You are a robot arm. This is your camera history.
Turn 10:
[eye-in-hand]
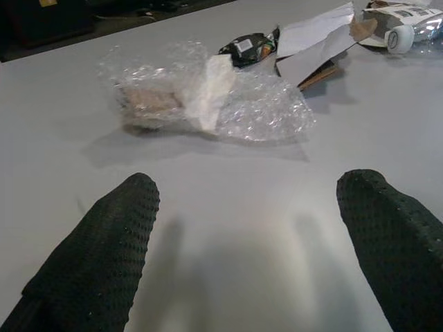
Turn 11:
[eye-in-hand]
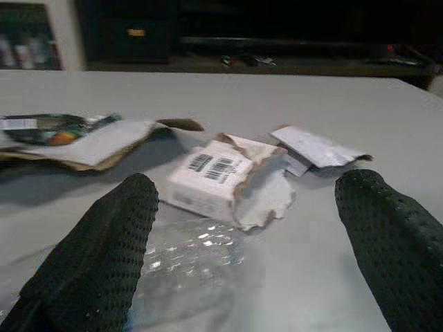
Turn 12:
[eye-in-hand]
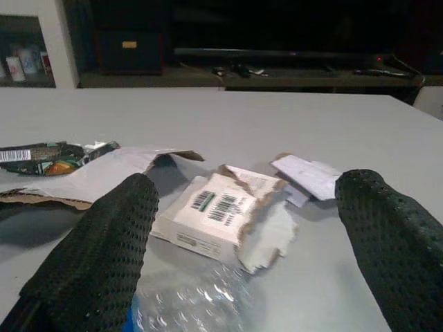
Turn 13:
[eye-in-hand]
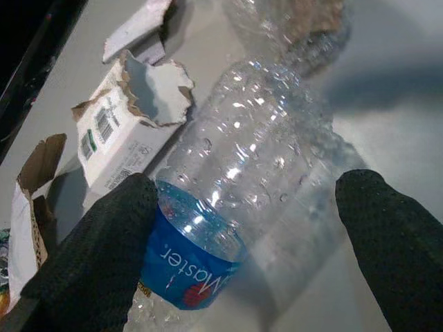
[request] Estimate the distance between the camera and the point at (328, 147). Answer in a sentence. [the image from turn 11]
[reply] The z-distance from the camera to the point at (328, 147) is 0.293 m.
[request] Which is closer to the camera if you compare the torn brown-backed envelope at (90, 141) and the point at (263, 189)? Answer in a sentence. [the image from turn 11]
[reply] The torn brown-backed envelope at (90, 141) and the point at (263, 189) differ in depth, and the closer of them is the point at (263, 189).
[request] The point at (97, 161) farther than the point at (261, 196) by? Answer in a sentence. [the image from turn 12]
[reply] The point at (97, 161) is farther from the camera than the point at (261, 196) by 0.065 m.
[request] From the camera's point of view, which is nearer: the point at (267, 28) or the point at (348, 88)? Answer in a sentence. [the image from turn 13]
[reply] Between the point at (267, 28) and the point at (348, 88), the lens is nearest to the point at (348, 88).
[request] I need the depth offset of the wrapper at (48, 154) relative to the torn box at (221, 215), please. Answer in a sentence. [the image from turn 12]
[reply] The depth offset of the wrapper at (48, 154) relative to the torn box at (221, 215) is 0.087 m.
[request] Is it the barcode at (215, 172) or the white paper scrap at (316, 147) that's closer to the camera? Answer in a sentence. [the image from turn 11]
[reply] For the barcode at (215, 172) versus the white paper scrap at (316, 147), closer to the camera is the barcode.
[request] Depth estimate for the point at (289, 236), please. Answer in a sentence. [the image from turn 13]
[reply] The distance between the lens and the point at (289, 236) is 0.113 m.
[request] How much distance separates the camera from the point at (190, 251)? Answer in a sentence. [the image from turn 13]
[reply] From the lens, the point at (190, 251) is about 0.095 m away.
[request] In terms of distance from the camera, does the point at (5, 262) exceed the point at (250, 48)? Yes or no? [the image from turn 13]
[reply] Yes
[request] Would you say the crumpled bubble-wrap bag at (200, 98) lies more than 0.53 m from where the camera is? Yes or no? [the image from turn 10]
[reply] No
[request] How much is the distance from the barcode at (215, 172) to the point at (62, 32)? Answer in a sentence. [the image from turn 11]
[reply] Going straight from the barcode at (215, 172) to the point at (62, 32) covers 0.980 m.
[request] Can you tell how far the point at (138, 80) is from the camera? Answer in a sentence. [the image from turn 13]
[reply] The depth at the point at (138, 80) is 0.215 m.
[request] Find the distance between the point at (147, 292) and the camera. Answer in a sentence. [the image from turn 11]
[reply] The camera is separated from the point at (147, 292) by 0.171 m.
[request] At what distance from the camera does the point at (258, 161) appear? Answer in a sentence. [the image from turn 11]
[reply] The depth at the point at (258, 161) is 0.250 m.
